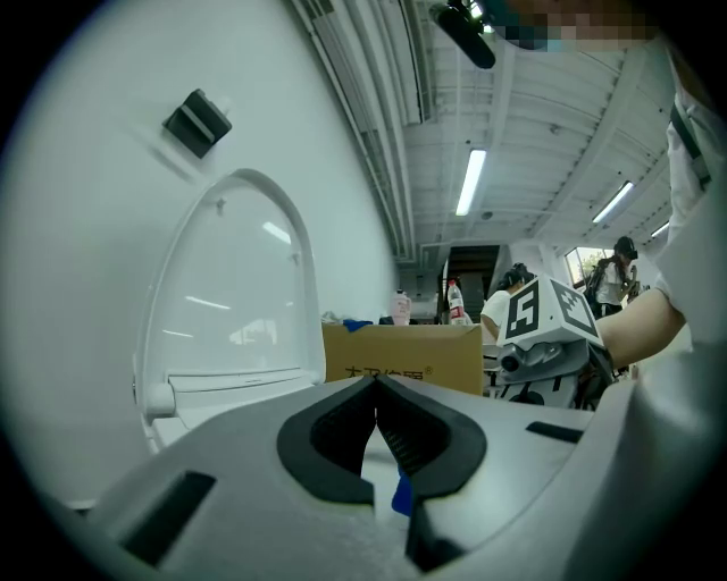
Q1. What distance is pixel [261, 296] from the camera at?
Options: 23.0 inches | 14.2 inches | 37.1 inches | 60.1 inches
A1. 14.2 inches

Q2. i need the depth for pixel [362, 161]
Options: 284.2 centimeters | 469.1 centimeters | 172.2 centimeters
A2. 172.2 centimeters

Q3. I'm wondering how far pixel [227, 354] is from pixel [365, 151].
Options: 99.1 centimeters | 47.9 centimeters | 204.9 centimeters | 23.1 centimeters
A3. 204.9 centimeters

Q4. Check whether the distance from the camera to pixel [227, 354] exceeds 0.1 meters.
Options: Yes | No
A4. Yes

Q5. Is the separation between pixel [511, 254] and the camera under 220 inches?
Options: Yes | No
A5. Yes

